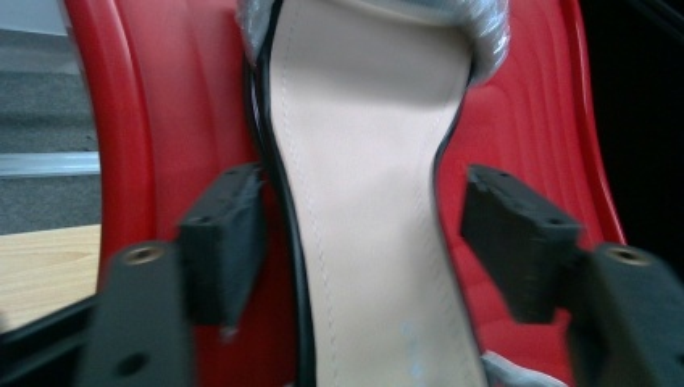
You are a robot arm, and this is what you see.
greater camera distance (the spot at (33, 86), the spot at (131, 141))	the spot at (33, 86)
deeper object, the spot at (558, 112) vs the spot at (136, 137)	the spot at (558, 112)
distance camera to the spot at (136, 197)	93 millimetres
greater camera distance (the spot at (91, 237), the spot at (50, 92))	the spot at (50, 92)
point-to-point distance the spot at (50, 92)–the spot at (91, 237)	1171 millimetres
